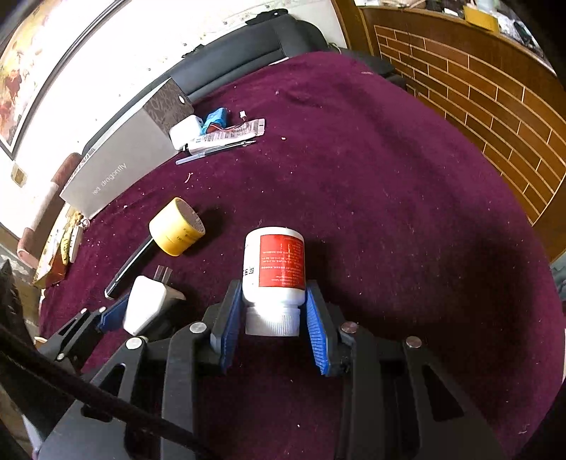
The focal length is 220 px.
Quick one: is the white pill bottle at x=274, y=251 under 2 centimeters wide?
No.
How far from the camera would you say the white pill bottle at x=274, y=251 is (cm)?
Roughly 10.7 centimeters from the viewpoint.
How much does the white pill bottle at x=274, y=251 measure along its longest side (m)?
I make the white pill bottle at x=274, y=251 about 0.054 meters.
